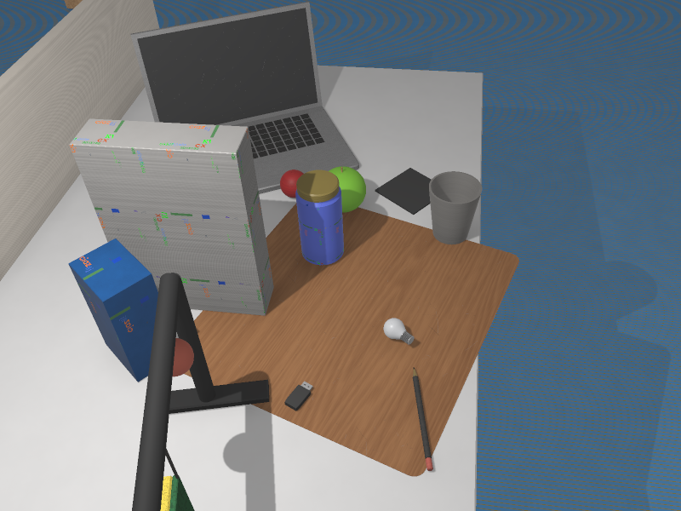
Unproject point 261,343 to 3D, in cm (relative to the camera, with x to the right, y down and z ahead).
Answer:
(-11.2, 12.6, 91.8)

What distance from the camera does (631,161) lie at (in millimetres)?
2244

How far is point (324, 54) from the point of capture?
2.898 meters

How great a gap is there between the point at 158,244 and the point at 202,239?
66 mm

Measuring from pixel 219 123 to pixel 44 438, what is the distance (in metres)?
0.702

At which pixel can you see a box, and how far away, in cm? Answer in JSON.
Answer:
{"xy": [182, 206], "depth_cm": 82.4}

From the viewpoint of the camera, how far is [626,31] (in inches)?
115.91

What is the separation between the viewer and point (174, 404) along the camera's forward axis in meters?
0.836

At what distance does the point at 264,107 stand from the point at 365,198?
327mm

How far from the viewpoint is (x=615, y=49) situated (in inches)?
111.28

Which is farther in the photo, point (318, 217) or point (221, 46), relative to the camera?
point (221, 46)

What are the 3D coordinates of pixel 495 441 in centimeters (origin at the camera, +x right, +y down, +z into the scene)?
(36.1, 43.2, 149.5)

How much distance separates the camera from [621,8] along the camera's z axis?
312.5 cm

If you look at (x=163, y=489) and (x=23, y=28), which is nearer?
(x=163, y=489)

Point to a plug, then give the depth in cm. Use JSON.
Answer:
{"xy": [299, 396], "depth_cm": 84.3}

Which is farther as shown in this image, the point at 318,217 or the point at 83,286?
the point at 318,217

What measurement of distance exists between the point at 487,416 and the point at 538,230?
2.318ft

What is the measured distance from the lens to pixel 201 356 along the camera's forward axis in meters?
0.778

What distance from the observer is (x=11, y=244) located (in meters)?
1.055
